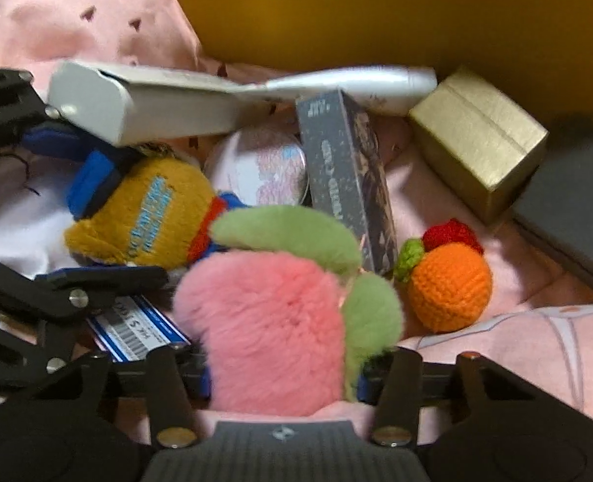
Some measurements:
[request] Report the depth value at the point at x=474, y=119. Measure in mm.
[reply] 156 millimetres.
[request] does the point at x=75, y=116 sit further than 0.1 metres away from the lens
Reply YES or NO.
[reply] YES.
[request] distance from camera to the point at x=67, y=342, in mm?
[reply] 100 millimetres.
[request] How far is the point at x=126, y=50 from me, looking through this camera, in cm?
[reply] 22 centimetres.
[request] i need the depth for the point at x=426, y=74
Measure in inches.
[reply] 7 inches.
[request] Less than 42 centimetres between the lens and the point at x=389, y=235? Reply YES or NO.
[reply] YES.
